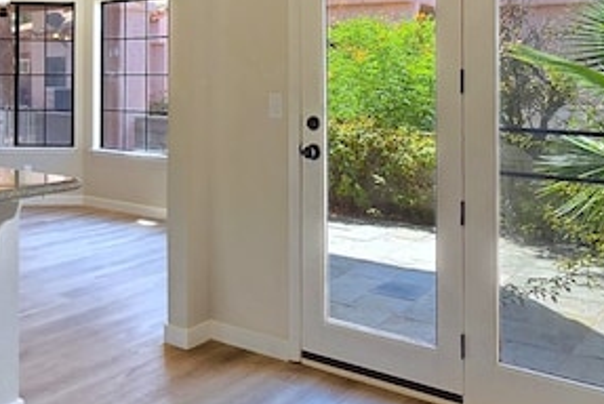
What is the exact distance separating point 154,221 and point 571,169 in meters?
4.43

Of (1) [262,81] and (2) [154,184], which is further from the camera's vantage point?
(2) [154,184]

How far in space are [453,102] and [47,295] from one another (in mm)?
2681

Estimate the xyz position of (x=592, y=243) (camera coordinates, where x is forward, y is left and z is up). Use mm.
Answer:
(2651, -1009, -131)

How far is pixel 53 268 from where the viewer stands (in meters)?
4.78

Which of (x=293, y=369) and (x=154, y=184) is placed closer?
(x=293, y=369)

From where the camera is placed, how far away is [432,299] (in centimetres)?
300

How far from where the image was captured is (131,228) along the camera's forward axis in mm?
6131

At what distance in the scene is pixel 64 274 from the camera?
4.64 metres

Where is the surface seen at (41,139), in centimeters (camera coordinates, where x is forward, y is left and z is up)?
(721, 275, 65)

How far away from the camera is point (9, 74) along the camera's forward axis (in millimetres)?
7135

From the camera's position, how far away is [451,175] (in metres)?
2.86

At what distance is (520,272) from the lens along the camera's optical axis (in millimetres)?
2785

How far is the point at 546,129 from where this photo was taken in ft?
8.73

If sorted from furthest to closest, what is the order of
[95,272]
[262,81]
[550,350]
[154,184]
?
[154,184] → [95,272] → [262,81] → [550,350]

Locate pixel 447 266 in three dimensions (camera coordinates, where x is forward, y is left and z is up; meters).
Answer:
(2.93, -0.56, -0.24)

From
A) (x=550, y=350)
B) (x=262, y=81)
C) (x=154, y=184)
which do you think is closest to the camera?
(x=550, y=350)

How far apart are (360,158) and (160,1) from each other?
4.15 m

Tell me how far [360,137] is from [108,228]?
3647 millimetres

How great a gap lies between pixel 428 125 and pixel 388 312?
0.82m

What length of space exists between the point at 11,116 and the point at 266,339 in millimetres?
4991

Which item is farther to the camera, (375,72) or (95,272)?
(95,272)

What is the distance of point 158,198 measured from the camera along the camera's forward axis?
21.8ft
